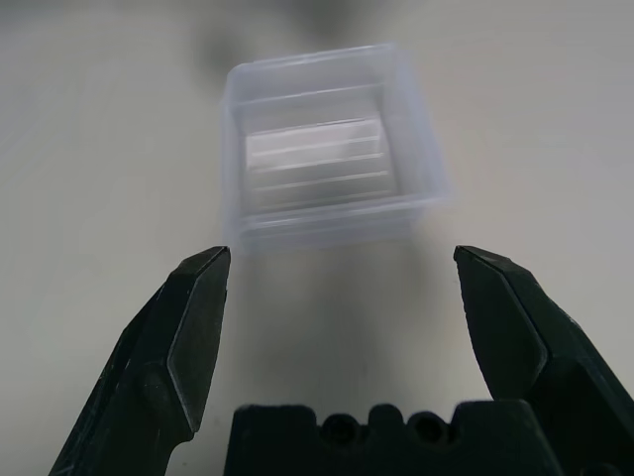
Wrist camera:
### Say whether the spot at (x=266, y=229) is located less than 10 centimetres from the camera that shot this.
nope

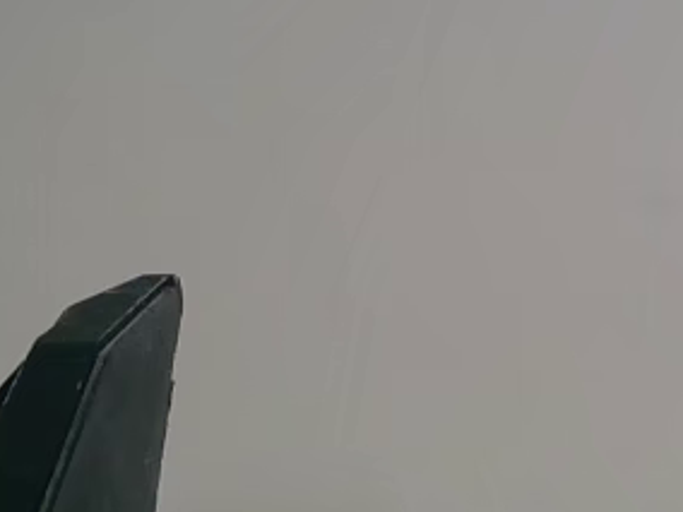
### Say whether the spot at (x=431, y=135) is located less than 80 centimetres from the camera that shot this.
yep

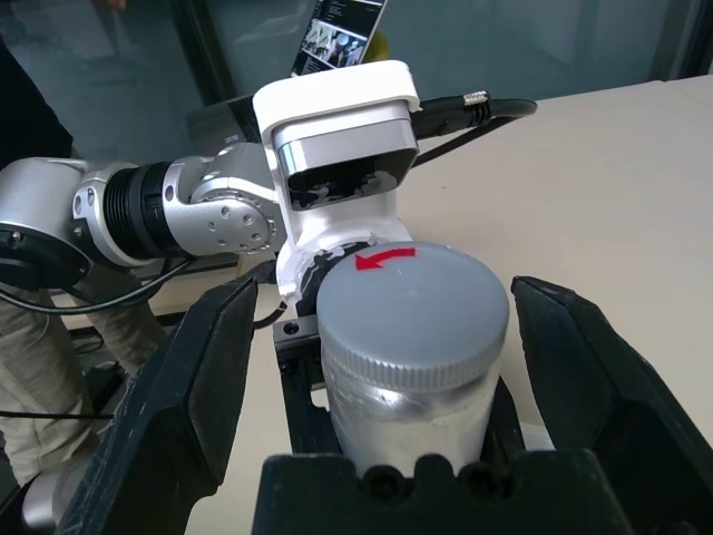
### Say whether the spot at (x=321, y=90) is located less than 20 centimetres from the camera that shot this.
yep

